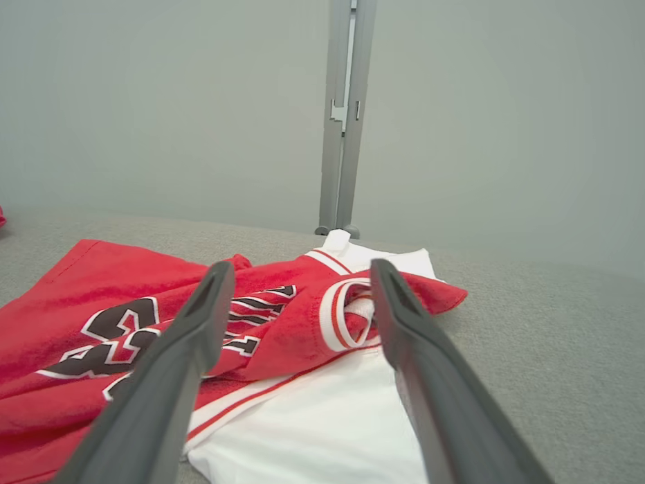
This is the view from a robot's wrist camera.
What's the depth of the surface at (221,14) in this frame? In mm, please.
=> It's roughly 611 mm from the lens.
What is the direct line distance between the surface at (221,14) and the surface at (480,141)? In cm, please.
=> Best guess: 54.1 cm.
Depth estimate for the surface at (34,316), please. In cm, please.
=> 23.1 cm.
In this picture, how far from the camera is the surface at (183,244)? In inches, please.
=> I'd say 15.7 in.
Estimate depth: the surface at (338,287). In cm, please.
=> Roughly 23.8 cm.
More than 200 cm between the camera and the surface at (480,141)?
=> Nope.
